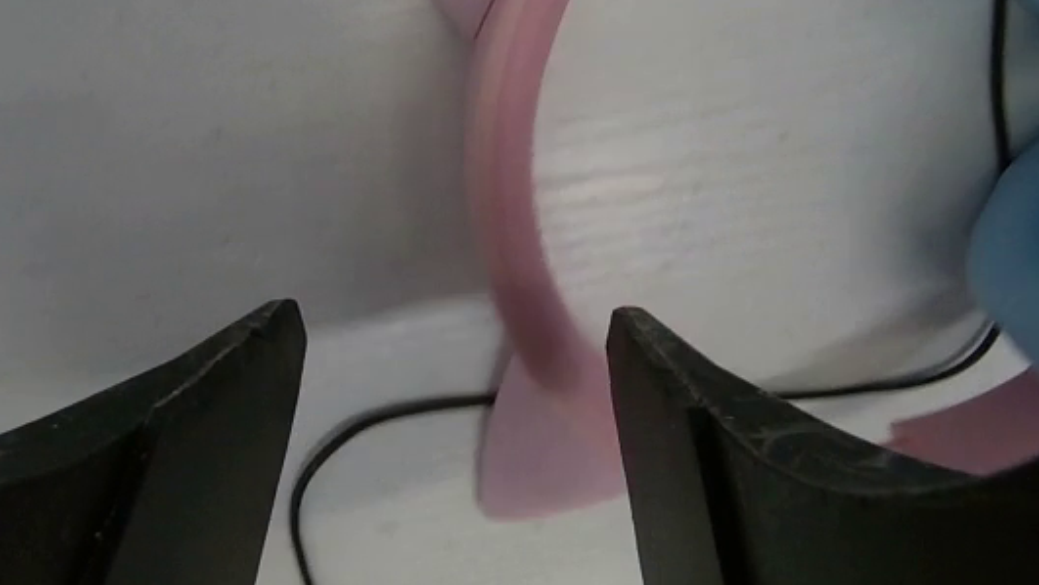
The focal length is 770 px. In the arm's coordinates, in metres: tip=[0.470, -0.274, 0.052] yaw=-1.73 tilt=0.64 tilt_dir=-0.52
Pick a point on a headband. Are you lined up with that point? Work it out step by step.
Headband: pixel (511, 147)
Going straight down, the gripper lands at: (424, 269)
Error right in the picture ~ 0.019 m
Error up in the picture ~ 0.029 m
Picture right, in the arm's axes = (cos(yaw), sin(yaw)) = (cos(-1.73), sin(-1.73)) = (-0.159, -0.987)
Picture up, in the arm's axes = (-sin(yaw), cos(yaw)) = (0.987, -0.159)
Move = error right * picture right + error up * picture up = 0.019 * (-0.159, -0.987) + 0.029 * (0.987, -0.159) = (0.026, -0.023) m
Target = tip + move = (0.470, -0.274) + (0.026, -0.023) = (0.496, -0.297) m
Distance to move = sqrt(0.026**2 + (-0.023)**2) = 0.035 m
Lined up (within 0.02 m)? 0.035 >= 0.02, so no
